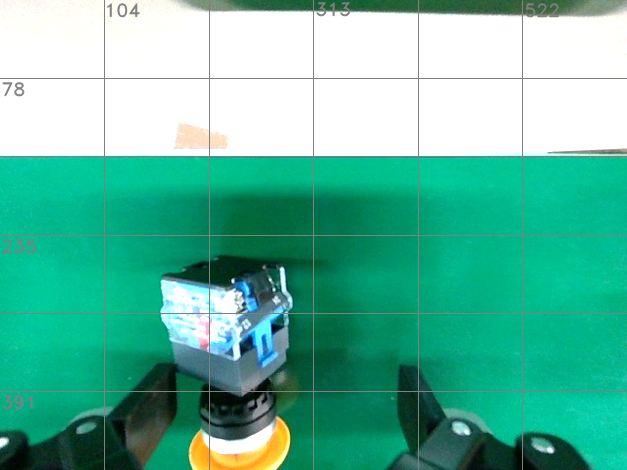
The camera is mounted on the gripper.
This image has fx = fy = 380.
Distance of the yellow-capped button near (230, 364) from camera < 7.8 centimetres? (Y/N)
N
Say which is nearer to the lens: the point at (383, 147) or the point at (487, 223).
the point at (487, 223)
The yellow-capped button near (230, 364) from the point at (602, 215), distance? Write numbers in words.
fifteen centimetres
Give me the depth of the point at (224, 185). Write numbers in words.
fourteen centimetres
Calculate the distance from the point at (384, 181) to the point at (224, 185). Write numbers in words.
six centimetres
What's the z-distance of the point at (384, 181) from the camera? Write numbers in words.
fourteen centimetres
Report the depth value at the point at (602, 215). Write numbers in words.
fourteen centimetres
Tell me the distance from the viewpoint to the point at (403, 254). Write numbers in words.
fifteen centimetres
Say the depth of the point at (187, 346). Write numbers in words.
fourteen centimetres
